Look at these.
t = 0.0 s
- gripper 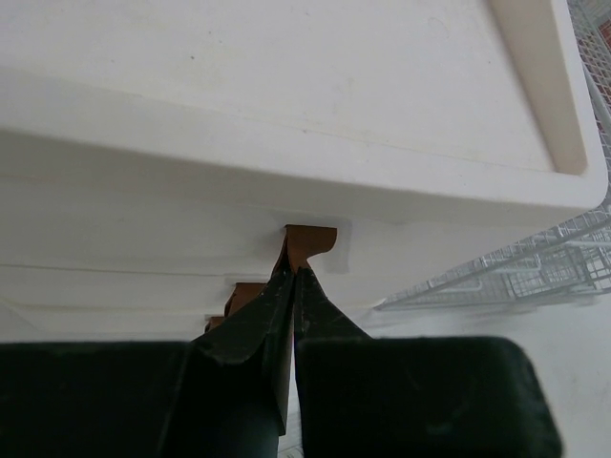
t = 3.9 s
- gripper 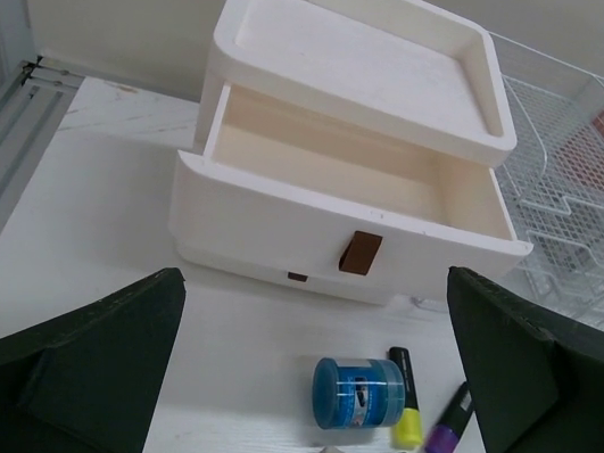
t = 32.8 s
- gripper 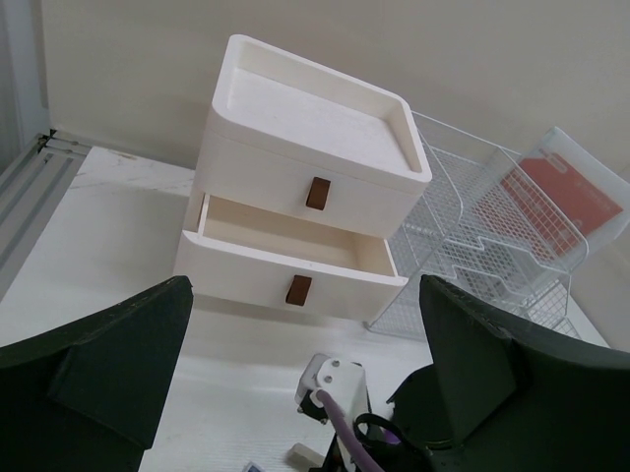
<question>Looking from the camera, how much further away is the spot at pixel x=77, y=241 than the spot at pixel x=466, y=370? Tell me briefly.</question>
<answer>16.2 in, approximately.</answer>
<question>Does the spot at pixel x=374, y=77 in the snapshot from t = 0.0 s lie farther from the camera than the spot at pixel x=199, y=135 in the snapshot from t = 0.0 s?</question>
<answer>yes</answer>
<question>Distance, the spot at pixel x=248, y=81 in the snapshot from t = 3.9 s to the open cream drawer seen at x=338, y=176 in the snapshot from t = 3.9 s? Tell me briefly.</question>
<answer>Around 4.8 in, point to point.</answer>
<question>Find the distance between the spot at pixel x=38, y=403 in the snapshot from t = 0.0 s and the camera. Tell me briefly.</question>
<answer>I'd say 1.2 in.</answer>
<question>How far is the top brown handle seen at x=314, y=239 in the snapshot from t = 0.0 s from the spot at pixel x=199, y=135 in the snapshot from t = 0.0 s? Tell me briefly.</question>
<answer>roughly 2.3 in</answer>
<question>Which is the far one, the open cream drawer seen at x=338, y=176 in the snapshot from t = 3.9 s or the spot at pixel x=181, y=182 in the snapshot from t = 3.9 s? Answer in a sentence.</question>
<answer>The open cream drawer seen at x=338, y=176 in the snapshot from t = 3.9 s sits farther back.</answer>
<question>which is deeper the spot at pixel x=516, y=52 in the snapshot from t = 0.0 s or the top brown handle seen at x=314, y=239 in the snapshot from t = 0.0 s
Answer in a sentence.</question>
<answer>The spot at pixel x=516, y=52 in the snapshot from t = 0.0 s lies farther out.</answer>
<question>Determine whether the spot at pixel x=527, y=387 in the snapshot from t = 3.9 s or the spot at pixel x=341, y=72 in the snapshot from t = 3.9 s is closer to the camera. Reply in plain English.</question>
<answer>Going with the spot at pixel x=527, y=387 in the snapshot from t = 3.9 s.</answer>
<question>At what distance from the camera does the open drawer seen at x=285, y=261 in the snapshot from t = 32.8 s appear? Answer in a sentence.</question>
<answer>The open drawer seen at x=285, y=261 in the snapshot from t = 32.8 s sits about 16.2 in away.</answer>
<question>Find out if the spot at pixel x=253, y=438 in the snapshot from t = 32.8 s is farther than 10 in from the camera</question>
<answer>yes</answer>
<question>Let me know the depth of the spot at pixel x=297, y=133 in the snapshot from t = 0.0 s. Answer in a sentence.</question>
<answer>The camera is 4.2 in from the spot at pixel x=297, y=133 in the snapshot from t = 0.0 s.</answer>
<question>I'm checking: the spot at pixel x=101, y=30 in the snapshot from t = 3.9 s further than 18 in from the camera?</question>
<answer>yes</answer>
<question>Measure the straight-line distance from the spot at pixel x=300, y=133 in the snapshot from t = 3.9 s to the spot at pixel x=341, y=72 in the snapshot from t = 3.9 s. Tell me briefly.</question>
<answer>The distance is about 2.8 in.</answer>
